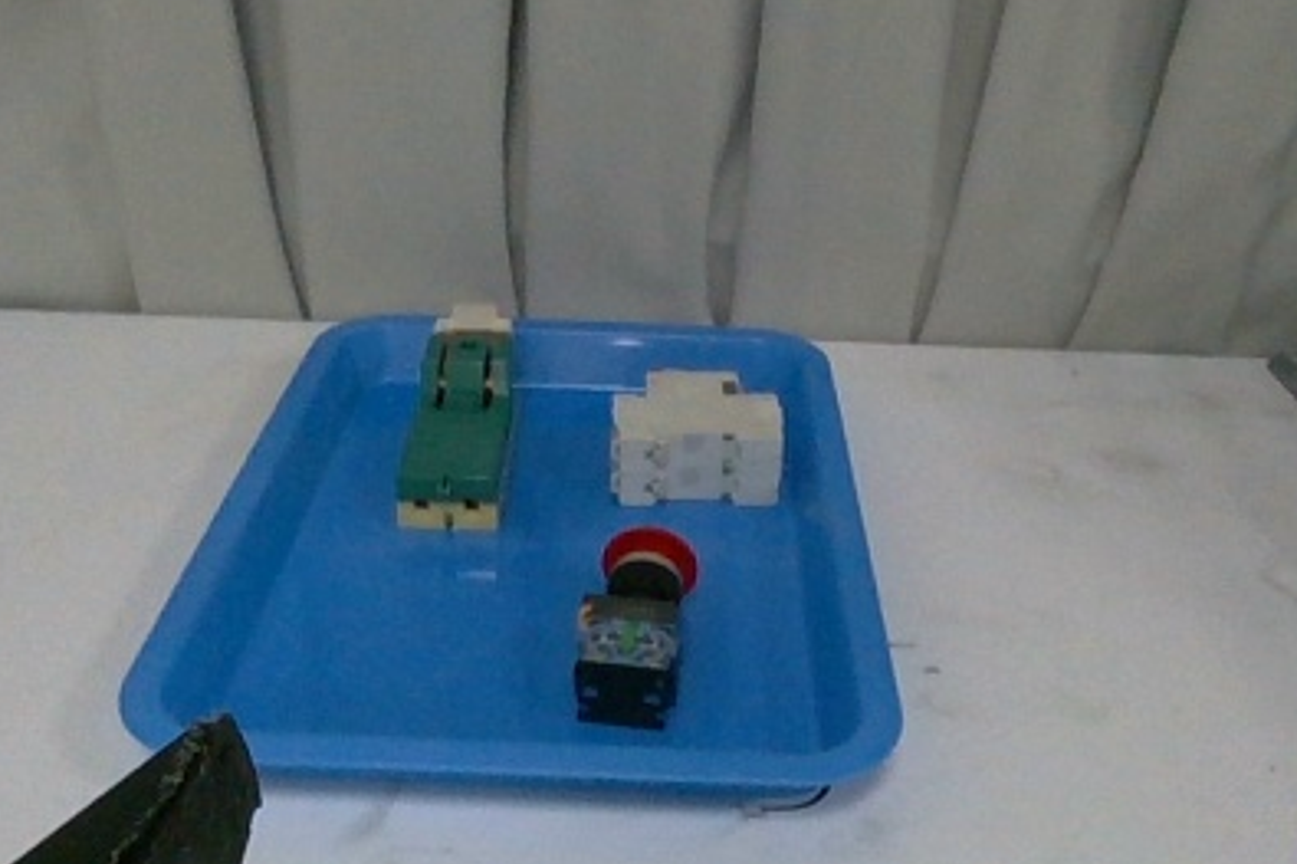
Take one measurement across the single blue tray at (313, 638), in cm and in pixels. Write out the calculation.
Real size: about 26.1 cm
Edges: (202, 539), (871, 571)
Size in pixels = sqrt((871 - 202)^2 + (571 - 539)^2) = 670 px
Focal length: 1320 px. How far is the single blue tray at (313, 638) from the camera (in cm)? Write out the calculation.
Depth = focal length * real size / size in pixels = 1320 * 26.1 / 670 = 51.4 cm
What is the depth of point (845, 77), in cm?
63.7
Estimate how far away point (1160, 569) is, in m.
0.566
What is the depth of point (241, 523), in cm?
52.4
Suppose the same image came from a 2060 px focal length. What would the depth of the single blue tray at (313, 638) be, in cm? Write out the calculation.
Depth = focal length * real size / size in pixels = 2060 * 26.1 / 670 = 80.2 cm
